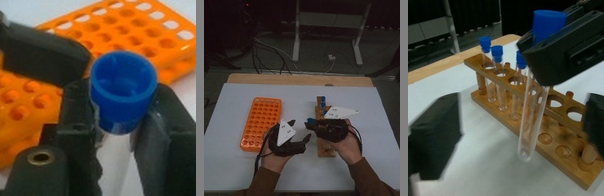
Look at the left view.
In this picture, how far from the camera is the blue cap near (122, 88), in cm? approximately 7.8 cm
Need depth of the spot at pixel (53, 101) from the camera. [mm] approximately 277 mm
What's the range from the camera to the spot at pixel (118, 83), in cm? approximately 7.7 cm
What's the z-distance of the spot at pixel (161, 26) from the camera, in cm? approximately 34.2 cm
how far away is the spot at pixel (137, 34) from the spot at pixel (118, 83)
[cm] approximately 26.7 cm
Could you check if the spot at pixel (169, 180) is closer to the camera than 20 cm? yes
